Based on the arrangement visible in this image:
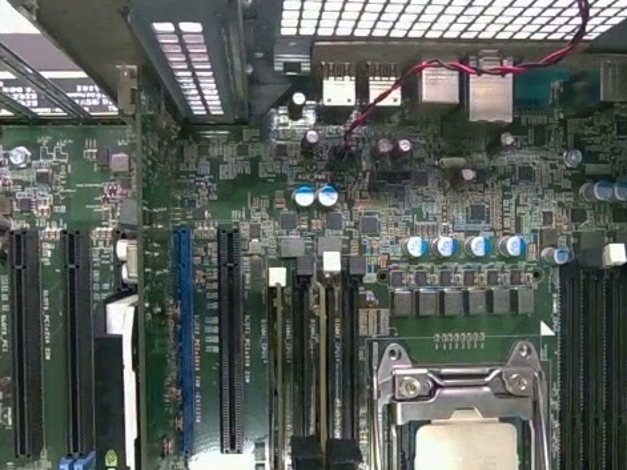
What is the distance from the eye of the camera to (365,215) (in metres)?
0.221

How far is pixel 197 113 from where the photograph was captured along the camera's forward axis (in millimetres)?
200

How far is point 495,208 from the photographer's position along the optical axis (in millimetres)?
226

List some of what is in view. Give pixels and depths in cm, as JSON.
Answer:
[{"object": "black slot rails", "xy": [304, 345], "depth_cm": 21.3}, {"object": "CPU socket", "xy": [466, 445], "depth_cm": 21.4}]

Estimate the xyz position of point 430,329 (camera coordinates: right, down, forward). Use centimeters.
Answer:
(4.9, 4.0, 22.2)

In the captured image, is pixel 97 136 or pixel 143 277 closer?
pixel 143 277

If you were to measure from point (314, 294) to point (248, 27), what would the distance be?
0.103 meters

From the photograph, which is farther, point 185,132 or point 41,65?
point 185,132

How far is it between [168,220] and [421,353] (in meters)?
0.118

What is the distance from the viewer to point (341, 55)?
0.639ft

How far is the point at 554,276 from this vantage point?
228mm

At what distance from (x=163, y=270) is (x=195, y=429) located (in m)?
0.082

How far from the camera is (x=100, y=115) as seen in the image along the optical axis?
0.205 metres

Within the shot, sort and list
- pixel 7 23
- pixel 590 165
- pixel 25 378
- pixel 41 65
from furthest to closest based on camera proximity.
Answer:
pixel 590 165 > pixel 25 378 > pixel 41 65 > pixel 7 23

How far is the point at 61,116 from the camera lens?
203 mm

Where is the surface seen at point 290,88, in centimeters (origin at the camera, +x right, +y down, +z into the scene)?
(-0.9, -5.9, 21.4)

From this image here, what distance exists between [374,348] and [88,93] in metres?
0.144

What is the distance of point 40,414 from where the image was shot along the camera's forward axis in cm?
20.3
